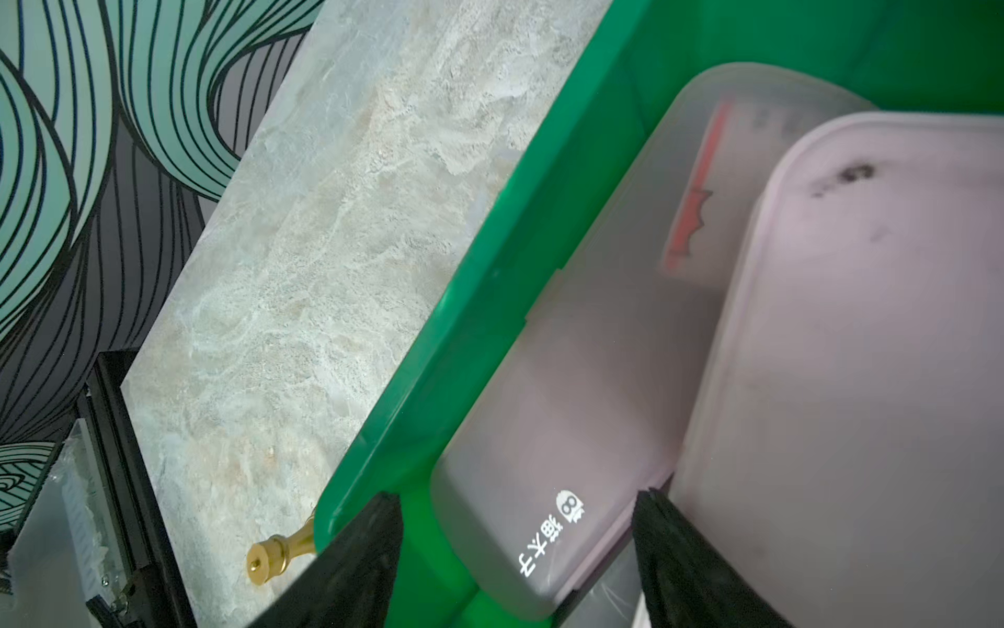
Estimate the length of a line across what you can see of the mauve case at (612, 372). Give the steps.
Physical span ≈ 21.6 cm
Edges: (481, 588), (795, 73)
Apparent span = √((795 − 481)² + (588 − 73)²) = 603 px
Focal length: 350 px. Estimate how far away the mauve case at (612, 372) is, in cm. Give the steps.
Depth = focal length × physical span ÷ apparent span = 350 × 21.6 ÷ 603 = 12.5 cm
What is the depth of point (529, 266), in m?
0.13
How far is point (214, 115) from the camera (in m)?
0.30
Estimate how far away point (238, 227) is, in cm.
25.4
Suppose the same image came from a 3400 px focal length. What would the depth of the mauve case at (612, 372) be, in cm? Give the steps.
Depth = focal length × physical span ÷ apparent span = 3400 × 21.6 ÷ 603 = 121.8 cm
